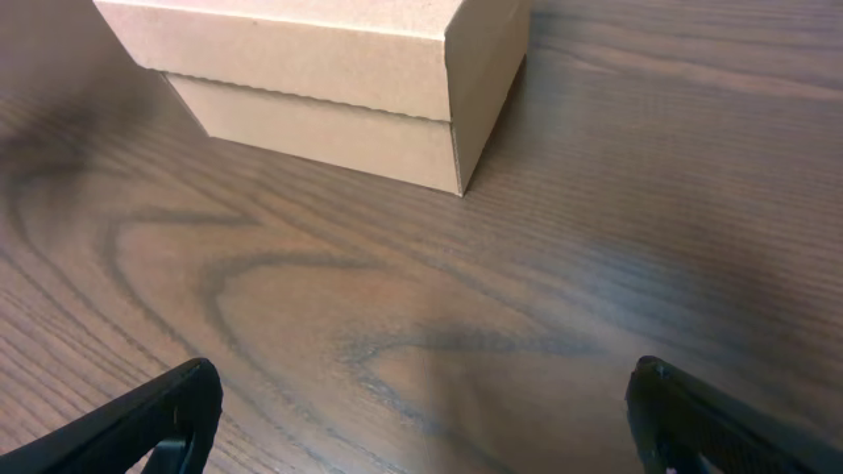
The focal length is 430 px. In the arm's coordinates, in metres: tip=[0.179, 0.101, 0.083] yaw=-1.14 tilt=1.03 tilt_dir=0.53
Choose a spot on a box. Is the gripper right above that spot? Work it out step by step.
Box: at (358, 84)
Going straight down, the gripper lands at: (458, 449)
Gap right in the image ≈ -0.028 m
Gap up in the image ≈ 0.132 m
Image right, in the arm's axes = (cos(yaw), sin(yaw)) = (cos(-1.14), sin(-1.14)) = (0.418, -0.909)
Image up, in the arm's axes = (-sin(yaw), cos(yaw)) = (0.909, 0.418)
Move = gap right × image right + gap up × image up = -0.028 × (0.418, -0.909) + 0.132 × (0.909, 0.418) = (0.108, 0.081) m
Goal = tip + move = (0.179, 0.101) + (0.108, 0.081) = (0.287, 0.182) m
Length of the move = √(0.108² + 0.081²) = 0.135 m
Lined up (within 0.02 m)? 0.135 ≥ 0.02, so no
